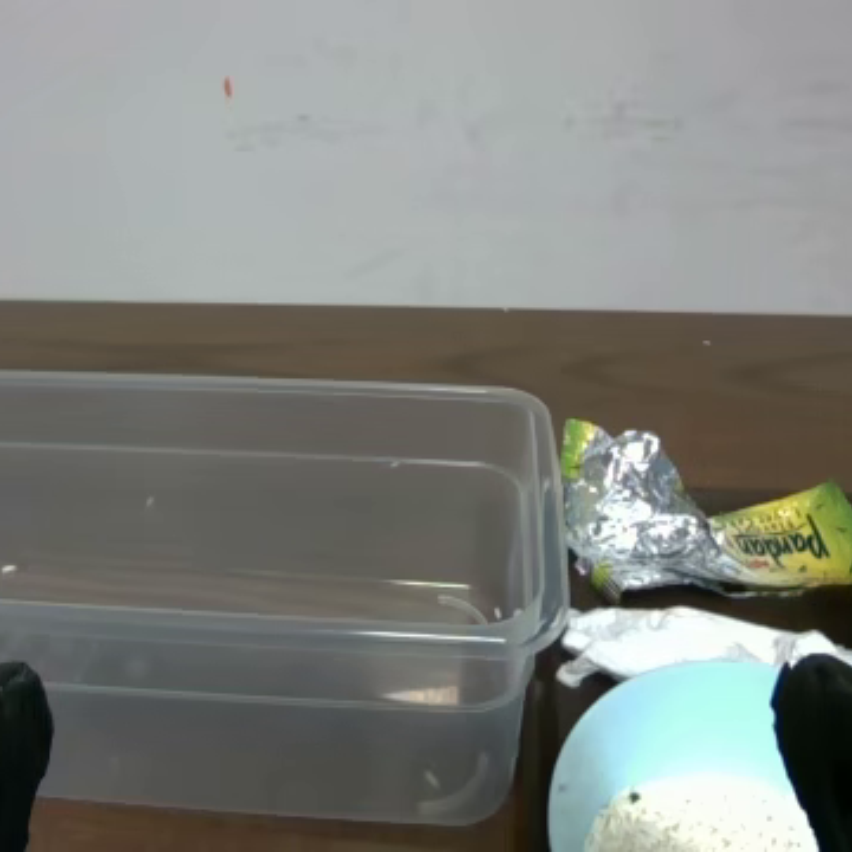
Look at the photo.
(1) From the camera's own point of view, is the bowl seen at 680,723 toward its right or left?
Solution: right
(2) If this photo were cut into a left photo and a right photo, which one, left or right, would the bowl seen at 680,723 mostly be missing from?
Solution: left
